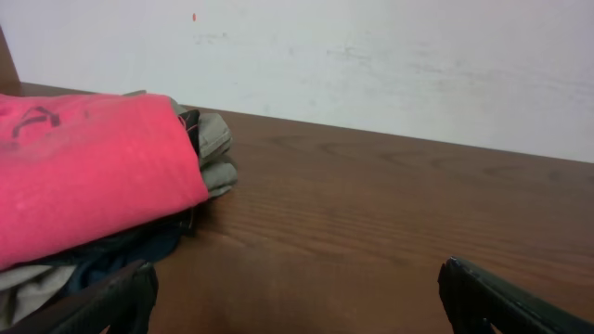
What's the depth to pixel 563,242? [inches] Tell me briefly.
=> The distance between the lens and pixel 563,242 is 15.7 inches.
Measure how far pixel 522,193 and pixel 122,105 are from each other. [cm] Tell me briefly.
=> distance from pixel 522,193 to pixel 122,105 is roughly 57.7 centimetres
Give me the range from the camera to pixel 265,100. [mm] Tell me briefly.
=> The camera sees pixel 265,100 at a depth of 583 millimetres.
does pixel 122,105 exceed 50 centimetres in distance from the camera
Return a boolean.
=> false
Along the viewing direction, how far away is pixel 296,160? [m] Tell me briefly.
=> From the lens, pixel 296,160 is about 0.475 metres away.
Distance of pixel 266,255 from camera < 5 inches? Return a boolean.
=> false
